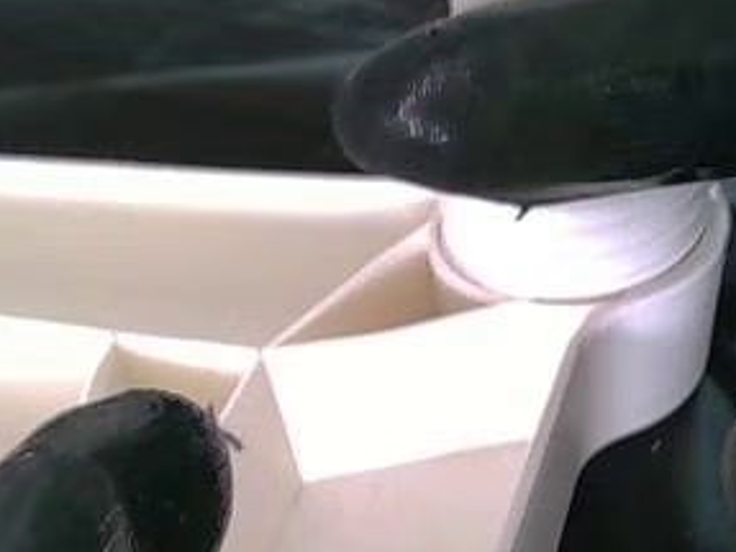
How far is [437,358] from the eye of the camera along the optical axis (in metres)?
0.178

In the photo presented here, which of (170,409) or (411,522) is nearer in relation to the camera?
(170,409)

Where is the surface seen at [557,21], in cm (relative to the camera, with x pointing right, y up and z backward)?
(2.4, 3.2, -13.6)

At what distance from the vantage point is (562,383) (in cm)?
17.3

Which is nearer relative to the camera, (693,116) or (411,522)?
(693,116)

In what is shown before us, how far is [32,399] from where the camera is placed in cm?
21.0

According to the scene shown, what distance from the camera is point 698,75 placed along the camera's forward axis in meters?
0.131

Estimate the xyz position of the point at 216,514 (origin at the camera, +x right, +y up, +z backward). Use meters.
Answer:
(-0.014, -0.022, -0.093)

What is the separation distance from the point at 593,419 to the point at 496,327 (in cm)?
3.5

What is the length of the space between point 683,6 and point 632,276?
2.22 inches

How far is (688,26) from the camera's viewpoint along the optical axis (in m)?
0.131

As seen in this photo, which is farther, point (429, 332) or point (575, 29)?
point (429, 332)

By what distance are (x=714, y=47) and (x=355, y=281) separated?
0.296 feet

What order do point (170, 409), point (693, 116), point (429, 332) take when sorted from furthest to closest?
point (429, 332) → point (693, 116) → point (170, 409)

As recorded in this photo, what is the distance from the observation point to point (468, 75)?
0.459ft

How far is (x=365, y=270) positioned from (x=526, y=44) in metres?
0.076

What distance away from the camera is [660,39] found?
0.431 ft

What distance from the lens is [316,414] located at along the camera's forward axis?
18.5cm

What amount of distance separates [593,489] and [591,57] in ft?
0.308

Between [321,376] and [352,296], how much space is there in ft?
0.075

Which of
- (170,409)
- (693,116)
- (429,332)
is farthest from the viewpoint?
(429,332)

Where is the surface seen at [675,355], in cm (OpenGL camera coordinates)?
(5.8, -1.5, -19.2)

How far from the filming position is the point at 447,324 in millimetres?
177
